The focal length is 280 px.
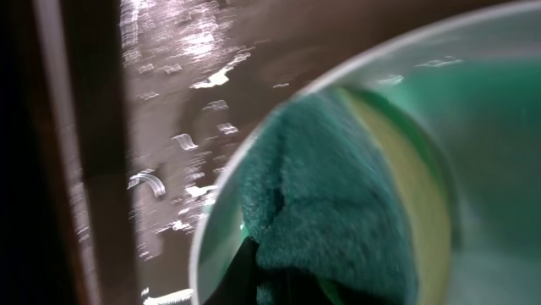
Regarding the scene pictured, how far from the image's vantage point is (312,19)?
3.11 inches

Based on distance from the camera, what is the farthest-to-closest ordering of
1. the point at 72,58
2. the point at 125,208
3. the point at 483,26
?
1. the point at 125,208
2. the point at 72,58
3. the point at 483,26

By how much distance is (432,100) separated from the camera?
0.257ft

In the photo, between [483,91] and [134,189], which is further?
[134,189]

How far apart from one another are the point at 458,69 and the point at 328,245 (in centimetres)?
5.9

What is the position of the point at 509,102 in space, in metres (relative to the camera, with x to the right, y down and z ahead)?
(0.065, -0.014, 0.074)

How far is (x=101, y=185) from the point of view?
4.41 inches

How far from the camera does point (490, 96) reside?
0.245 feet

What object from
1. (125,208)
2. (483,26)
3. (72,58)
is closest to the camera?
(483,26)

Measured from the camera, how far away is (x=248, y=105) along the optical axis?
91 millimetres

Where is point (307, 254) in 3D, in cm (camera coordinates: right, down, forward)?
(1.0, 2.7, 7.3)

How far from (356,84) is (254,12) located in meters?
0.037

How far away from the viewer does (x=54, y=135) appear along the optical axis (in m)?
0.107

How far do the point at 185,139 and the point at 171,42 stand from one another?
3.2cm

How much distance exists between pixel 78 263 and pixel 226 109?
0.363ft

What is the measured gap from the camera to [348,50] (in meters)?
0.080

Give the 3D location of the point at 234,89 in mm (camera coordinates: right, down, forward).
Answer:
(-12, -21, 90)

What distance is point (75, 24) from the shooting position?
0.090 meters

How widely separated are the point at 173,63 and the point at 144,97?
17mm

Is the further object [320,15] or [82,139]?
[82,139]

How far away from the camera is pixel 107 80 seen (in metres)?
0.095

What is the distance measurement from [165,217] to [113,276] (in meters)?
0.048

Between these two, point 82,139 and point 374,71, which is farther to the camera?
point 82,139
